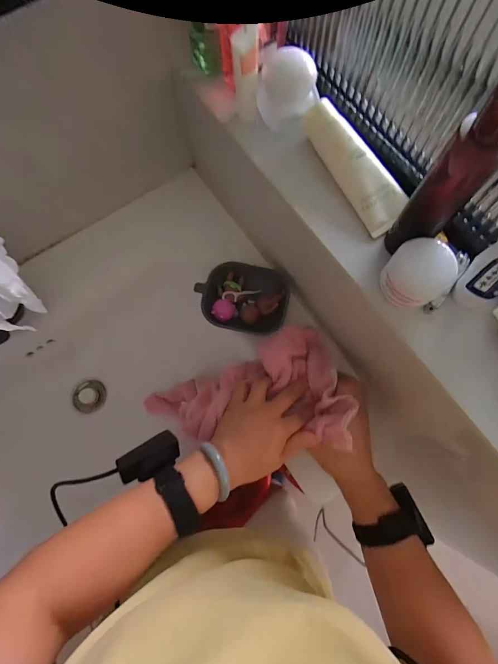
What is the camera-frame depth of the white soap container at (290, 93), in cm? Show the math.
Opposite edges: (279, 47), (279, 129)
Real size across the line of sight: about 9.4 cm
Apparent size = 129 - 47 = 82 px
Focal length: about 320 px
Distance from the camera = focal length * real size / apparent size = 320 * 9.4 / 82 = 36.7 cm
